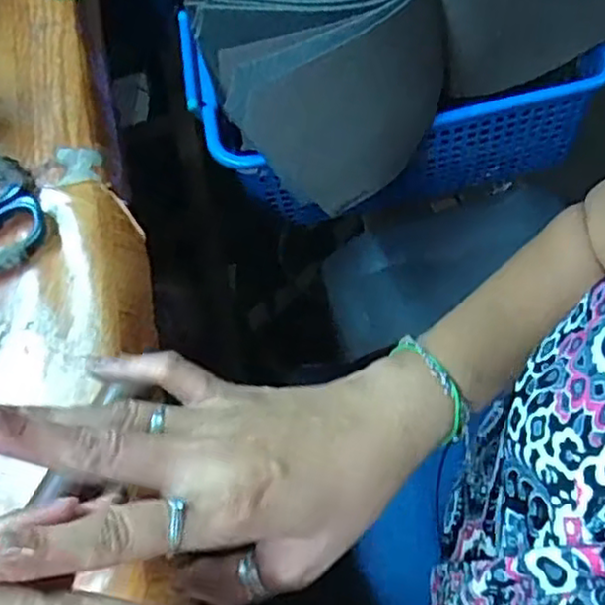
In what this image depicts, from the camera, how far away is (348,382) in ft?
1.11

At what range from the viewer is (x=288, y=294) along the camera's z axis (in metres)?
1.26

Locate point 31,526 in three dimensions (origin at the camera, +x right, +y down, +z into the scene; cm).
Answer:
(-9.1, 7.4, 26.2)

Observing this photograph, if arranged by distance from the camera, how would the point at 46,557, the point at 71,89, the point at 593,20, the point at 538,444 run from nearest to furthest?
1. the point at 46,557
2. the point at 538,444
3. the point at 71,89
4. the point at 593,20

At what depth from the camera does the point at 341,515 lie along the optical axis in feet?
1.02

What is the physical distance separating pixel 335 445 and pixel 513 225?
51.6cm

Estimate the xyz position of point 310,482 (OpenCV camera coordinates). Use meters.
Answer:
(0.005, 0.072, 0.302)

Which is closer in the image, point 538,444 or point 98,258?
point 538,444

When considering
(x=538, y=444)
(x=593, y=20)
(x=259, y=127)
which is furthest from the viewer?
(x=593, y=20)

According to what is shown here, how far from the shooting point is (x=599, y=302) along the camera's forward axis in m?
0.29

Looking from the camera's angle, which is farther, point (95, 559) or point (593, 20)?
point (593, 20)

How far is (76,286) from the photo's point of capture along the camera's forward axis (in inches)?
17.90

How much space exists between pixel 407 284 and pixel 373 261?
0.152 feet

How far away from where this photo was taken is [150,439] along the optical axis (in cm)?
29.6

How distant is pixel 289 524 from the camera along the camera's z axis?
0.30m

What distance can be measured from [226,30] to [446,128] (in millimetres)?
230

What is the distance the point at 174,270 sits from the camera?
3.855 ft

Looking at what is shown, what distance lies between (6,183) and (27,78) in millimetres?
117

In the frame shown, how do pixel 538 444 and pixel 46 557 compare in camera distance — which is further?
pixel 538 444

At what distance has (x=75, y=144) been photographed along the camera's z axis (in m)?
0.50

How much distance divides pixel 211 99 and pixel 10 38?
0.607 ft

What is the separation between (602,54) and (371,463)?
515 mm

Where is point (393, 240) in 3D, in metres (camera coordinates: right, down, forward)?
(0.101, -0.069, 0.738)
